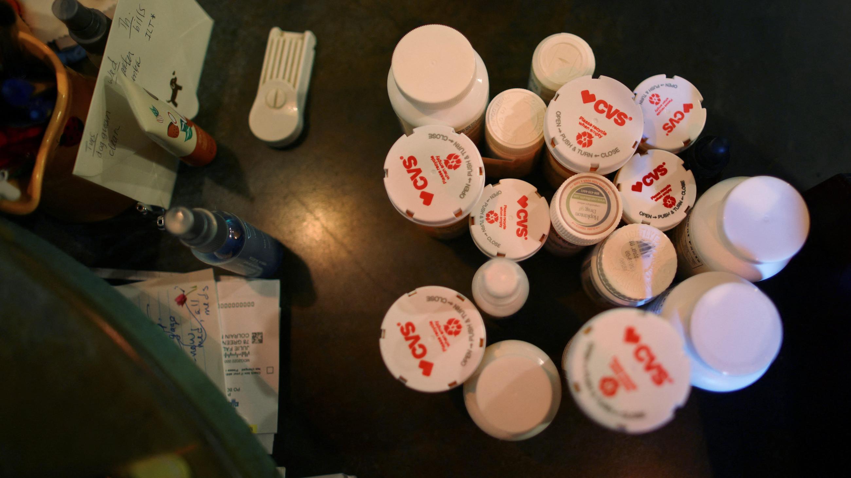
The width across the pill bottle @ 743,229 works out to 5.8 cm.
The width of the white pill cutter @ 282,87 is 3.7 cm.
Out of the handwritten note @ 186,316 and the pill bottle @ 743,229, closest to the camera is the pill bottle.
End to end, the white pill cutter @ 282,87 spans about 9.0 cm.
